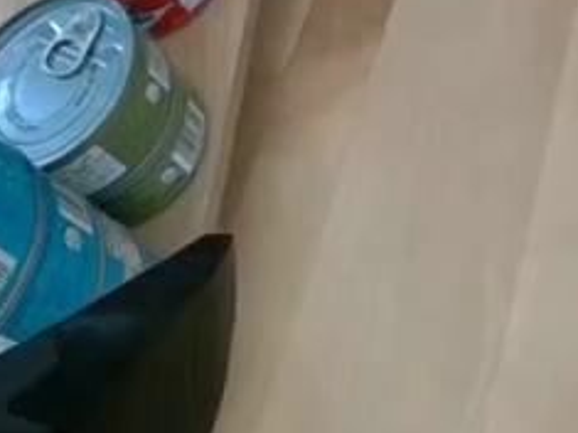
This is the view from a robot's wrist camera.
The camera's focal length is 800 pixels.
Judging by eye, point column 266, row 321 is 36.3 centimetres from the camera.
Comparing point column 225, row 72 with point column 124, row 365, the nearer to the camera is point column 124, row 365.
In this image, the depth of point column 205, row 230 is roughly 34.9 centimetres.
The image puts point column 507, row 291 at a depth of 32.8 centimetres.
